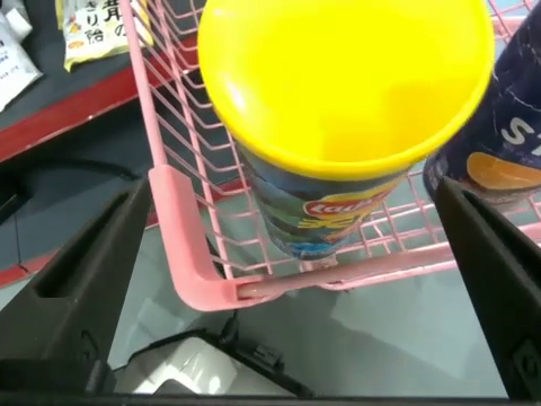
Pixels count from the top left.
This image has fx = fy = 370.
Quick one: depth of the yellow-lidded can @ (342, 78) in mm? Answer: 87 mm
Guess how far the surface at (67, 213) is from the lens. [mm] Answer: 930 mm
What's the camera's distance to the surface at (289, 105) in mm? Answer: 87 mm
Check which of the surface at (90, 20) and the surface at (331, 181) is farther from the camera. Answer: the surface at (90, 20)
